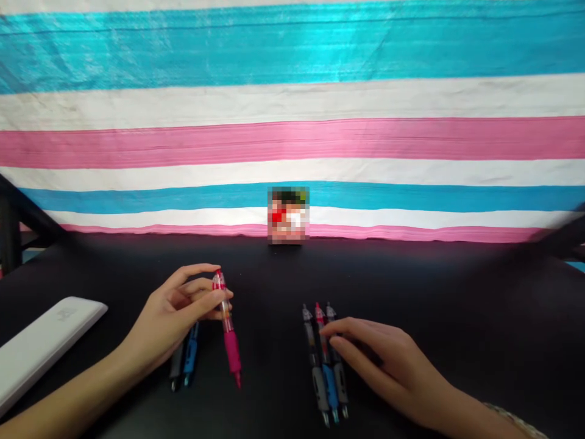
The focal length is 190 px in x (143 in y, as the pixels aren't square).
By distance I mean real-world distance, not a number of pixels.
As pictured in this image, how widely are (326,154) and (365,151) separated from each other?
0.200ft

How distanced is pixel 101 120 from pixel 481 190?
0.621m

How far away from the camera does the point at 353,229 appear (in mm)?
458

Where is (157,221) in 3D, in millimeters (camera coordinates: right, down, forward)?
(-304, 8, 377)

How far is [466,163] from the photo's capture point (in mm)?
346

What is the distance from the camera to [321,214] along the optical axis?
42.9cm

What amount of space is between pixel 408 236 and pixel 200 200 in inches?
18.78

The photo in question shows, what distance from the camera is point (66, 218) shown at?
0.340 metres

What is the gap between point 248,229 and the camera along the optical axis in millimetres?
429

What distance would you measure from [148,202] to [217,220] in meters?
0.145

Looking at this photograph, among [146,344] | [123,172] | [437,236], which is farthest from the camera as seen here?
[437,236]

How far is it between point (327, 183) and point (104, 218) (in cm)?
48.6

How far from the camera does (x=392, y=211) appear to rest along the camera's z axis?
0.424 m

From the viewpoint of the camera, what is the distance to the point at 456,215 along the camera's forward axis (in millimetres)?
438

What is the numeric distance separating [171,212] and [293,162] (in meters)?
0.283

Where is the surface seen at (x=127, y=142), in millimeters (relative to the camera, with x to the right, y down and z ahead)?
(-238, -147, 231)

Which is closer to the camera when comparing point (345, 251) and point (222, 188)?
point (222, 188)

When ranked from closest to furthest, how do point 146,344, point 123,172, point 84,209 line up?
point 146,344 → point 123,172 → point 84,209

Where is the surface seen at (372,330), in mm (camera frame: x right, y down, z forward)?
(77, 145, 209)

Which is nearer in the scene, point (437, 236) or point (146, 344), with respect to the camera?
point (146, 344)

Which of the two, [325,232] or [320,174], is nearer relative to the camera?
[320,174]

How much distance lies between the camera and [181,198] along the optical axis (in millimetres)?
343

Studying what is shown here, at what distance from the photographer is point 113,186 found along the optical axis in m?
0.281
